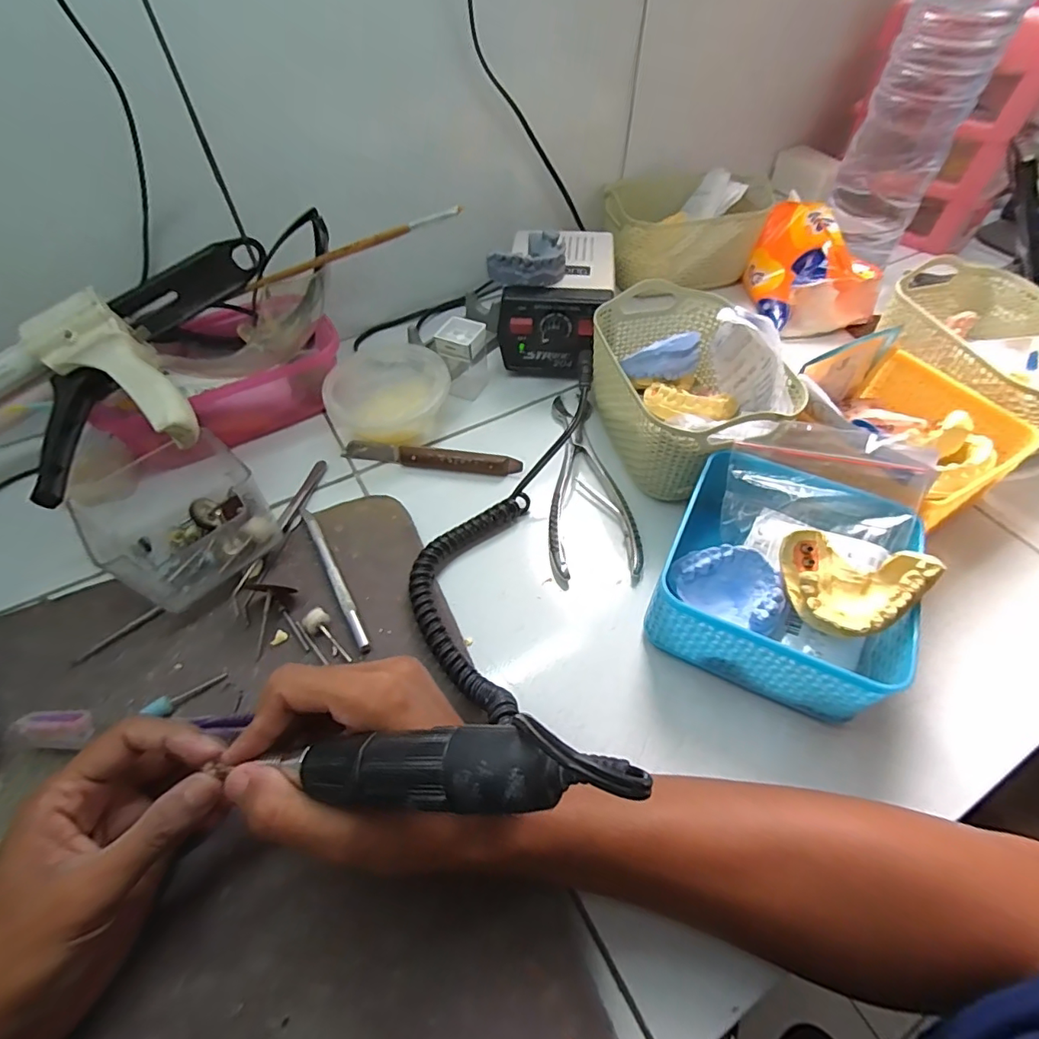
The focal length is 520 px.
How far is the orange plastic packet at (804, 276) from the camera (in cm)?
54.9
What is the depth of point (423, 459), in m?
0.422
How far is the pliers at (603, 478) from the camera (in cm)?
41.3
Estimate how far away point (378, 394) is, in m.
0.434
